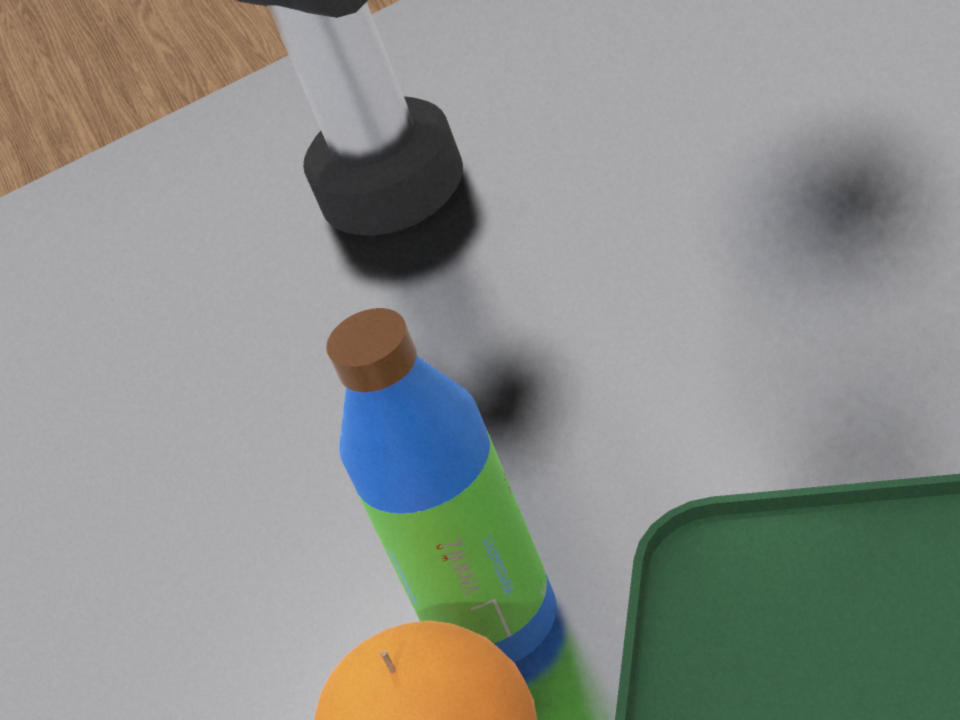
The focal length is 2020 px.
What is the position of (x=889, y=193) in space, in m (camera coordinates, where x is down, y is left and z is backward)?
(-0.078, -0.191, -0.942)

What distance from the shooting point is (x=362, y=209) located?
101.9cm

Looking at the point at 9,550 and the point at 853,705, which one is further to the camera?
the point at 9,550

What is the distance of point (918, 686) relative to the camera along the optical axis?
734 mm

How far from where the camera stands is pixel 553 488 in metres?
0.87

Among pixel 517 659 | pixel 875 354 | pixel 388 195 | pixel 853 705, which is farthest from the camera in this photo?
pixel 388 195

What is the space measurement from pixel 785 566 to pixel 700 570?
0.112 feet

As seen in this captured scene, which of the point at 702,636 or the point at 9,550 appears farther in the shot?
the point at 9,550

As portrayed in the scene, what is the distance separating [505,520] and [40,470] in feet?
1.00

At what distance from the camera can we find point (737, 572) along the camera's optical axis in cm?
79.8

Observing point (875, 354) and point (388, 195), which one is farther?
point (388, 195)

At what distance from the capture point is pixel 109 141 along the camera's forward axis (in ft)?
9.44

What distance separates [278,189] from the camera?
1091mm

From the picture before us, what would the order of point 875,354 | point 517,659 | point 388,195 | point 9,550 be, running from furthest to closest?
1. point 388,195
2. point 9,550
3. point 875,354
4. point 517,659

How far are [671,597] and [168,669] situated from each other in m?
0.22

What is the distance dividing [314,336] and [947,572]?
0.35 metres

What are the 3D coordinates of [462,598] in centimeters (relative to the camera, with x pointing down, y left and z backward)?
(9.1, 0.7, -77.4)

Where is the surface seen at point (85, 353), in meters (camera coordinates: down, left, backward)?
(-0.003, 0.202, -1.035)

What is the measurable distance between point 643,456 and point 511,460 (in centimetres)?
6.0

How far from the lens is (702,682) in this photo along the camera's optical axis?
30.09 inches

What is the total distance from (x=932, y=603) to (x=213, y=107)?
22.67 inches

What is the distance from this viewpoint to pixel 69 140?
2.91 m

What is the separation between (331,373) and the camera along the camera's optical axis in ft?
3.17
